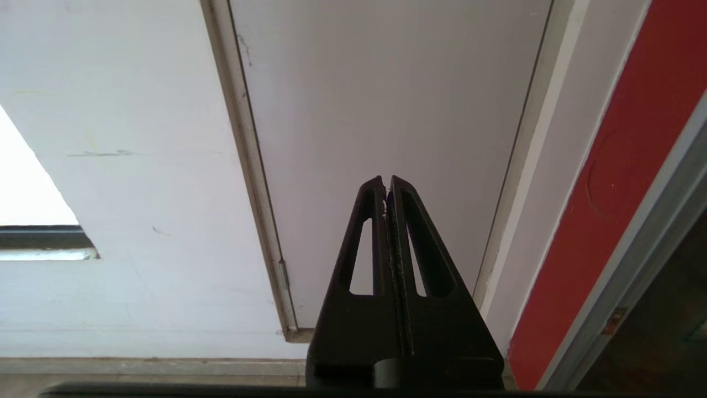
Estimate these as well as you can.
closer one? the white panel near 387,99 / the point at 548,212 The white panel near 387,99.
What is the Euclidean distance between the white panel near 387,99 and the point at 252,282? 59.5 cm.
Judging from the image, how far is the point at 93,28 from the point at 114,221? 43.6 cm.
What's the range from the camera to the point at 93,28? 57.2 cm.
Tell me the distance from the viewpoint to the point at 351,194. 79.4 cm.
